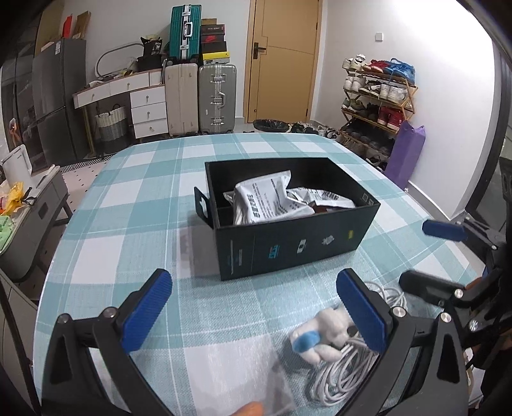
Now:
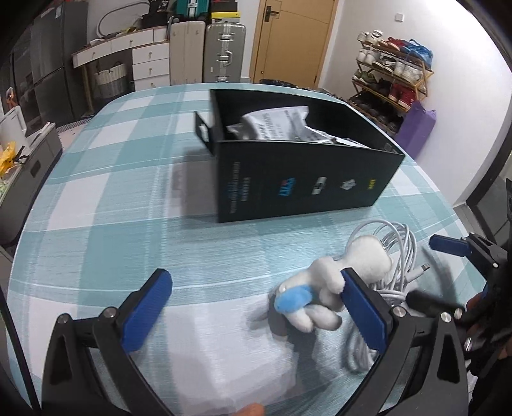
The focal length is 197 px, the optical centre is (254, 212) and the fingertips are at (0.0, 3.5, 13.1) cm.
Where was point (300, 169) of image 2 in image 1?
[283, 237]
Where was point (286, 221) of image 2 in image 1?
[276, 276]
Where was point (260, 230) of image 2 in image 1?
[255, 285]
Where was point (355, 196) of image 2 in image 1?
[337, 246]
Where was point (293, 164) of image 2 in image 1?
[276, 235]
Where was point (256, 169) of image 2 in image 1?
[247, 243]
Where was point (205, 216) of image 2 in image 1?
[211, 276]
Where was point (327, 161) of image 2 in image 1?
[305, 227]
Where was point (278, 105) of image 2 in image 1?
[265, 172]
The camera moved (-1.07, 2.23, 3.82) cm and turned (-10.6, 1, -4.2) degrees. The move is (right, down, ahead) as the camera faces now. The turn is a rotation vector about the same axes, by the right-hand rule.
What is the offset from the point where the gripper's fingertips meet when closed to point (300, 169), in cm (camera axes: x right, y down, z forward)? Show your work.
Match in image 1: (283, 237)
Lens distortion: too large to triangulate
Estimated depth ≈ 13.2 cm
Right of the camera ≈ 3.2 cm
Down from the camera ≈ -3.0 cm
Offset = (right, down, depth) - fingertips = (3.2, -3.0, 13.2) - (0.0, 3.5, 13.1) = (3.2, -6.5, 0.1) cm
Between the fingers? no
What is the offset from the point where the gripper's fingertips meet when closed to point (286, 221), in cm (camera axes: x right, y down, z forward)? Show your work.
Match in image 1: (276, 276)
Lens distortion: too large to triangulate
Estimated depth ≈ 16.9 cm
Right of the camera = (x - centre x) · depth / focal length = (286 - 254) · 16.9 / 197 = 2.7 cm
Down from the camera = (y - centre y) · depth / focal length = (221 - 212) · 16.9 / 197 = 0.8 cm
Offset = (right, down, depth) - fingertips = (2.7, 0.8, 16.9) - (0.0, 3.5, 13.1) = (2.7, -2.7, 3.8) cm
Between the fingers? no
